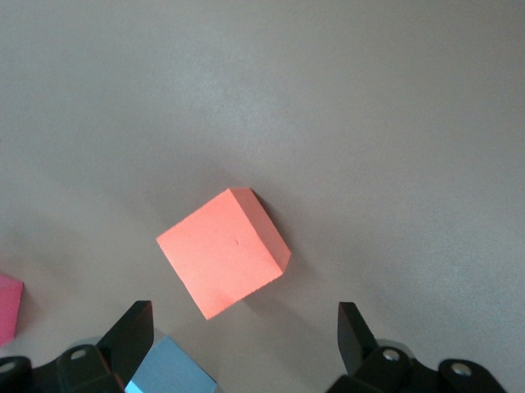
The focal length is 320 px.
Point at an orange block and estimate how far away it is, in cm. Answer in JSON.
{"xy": [226, 250], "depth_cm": 19.7}
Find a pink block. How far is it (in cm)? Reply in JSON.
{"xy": [11, 286], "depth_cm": 28.7}
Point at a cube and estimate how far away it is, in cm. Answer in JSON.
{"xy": [166, 370], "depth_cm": 24.4}
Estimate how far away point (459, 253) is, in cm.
22.8
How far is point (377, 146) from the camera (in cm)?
23.3
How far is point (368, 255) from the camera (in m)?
0.24
